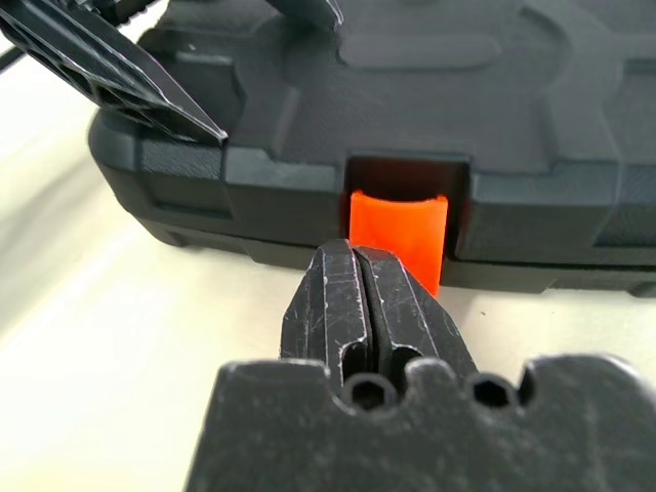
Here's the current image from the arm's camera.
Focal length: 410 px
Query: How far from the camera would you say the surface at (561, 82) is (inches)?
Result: 5
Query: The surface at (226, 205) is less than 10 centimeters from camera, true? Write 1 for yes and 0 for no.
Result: 0
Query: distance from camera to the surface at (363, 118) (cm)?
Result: 13
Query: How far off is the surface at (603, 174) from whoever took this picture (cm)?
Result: 11
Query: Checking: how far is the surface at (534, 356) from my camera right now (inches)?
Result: 6
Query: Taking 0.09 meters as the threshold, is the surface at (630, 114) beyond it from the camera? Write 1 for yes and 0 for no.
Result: 1
